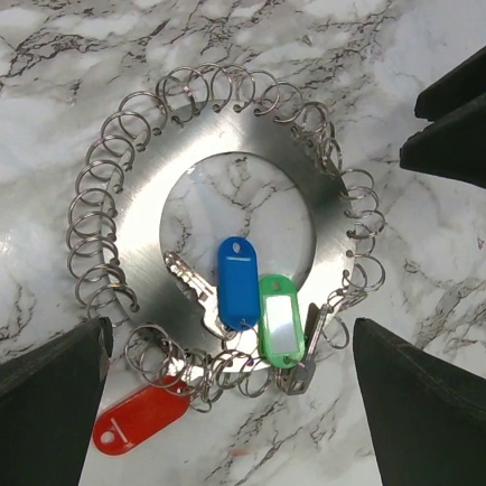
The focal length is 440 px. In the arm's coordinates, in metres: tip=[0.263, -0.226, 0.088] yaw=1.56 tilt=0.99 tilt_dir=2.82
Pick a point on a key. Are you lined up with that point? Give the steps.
Key: at (175, 263)
Going straight down, the gripper lands at: (174, 318)
Offset right in the image ≈ 0.001 m
Offset up in the image ≈ 0.027 m
Image right, in the arm's axes = (cos(yaw), sin(yaw)) = (cos(1.56), sin(1.56)) = (0.011, 1.000)
Image up, in the arm's axes = (-sin(yaw), cos(yaw)) = (-1.000, 0.011)
Move = offset right × image right + offset up × image up = 0.001 × (0.011, 1.000) + 0.027 × (-1.000, 0.011) = (-0.027, 0.001) m
Target = tip + move = (0.263, -0.226) + (-0.027, 0.001) = (0.236, -0.225) m
Distance to move = √((-0.027)² + 0.001²) = 0.027 m
Lined up (within 0.02 m)? 0.027 ≥ 0.02, so no
